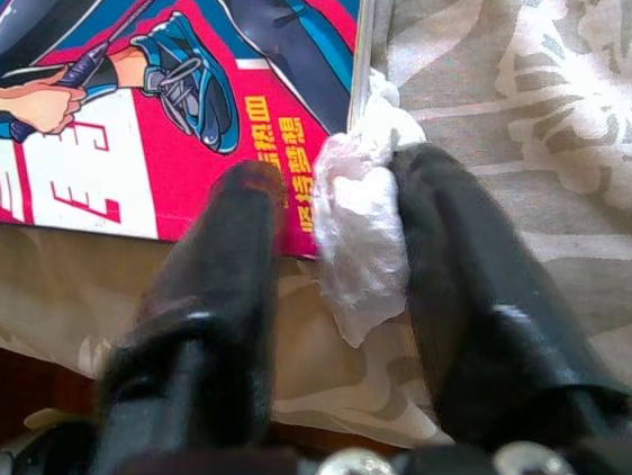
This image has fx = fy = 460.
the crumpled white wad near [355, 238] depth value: 97 millimeters.
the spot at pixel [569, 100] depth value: 98 millimeters.
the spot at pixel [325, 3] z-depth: 102 millimeters.
